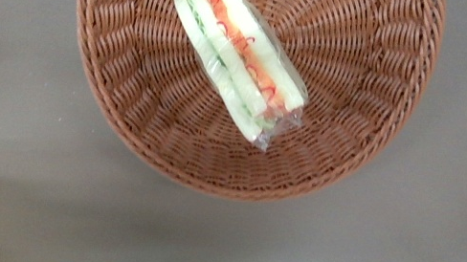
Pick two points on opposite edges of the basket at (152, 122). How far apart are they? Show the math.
True span: about 28.9 cm
Edge pixels: (83, 65), (433, 65)
Apparent span = 433 - 83 = 350 px
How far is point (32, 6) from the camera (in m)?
0.343
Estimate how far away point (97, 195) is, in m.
0.437
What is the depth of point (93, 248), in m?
0.475
